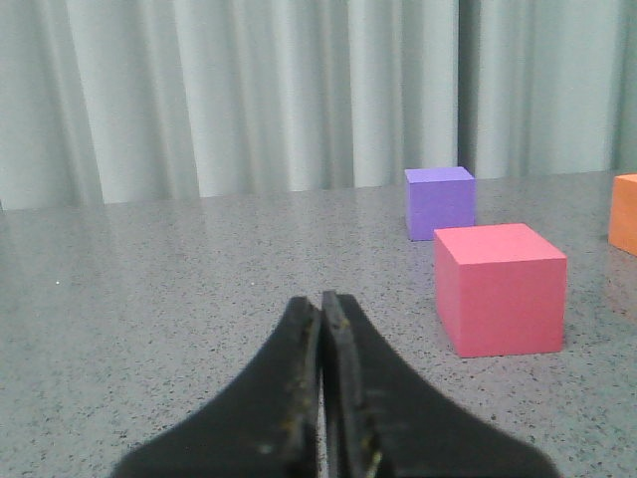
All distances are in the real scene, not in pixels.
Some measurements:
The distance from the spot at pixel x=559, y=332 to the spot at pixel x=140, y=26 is 65.2 centimetres.
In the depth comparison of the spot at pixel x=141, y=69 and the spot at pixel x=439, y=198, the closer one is the spot at pixel x=439, y=198.
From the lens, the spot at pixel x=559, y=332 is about 28.7 centimetres away.
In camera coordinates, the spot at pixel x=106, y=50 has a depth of 67.4 centimetres.
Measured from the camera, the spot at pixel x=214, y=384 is 28.5 centimetres away.
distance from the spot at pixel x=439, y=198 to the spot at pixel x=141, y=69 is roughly 47.6 centimetres
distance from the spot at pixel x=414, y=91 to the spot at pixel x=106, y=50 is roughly 42.9 centimetres
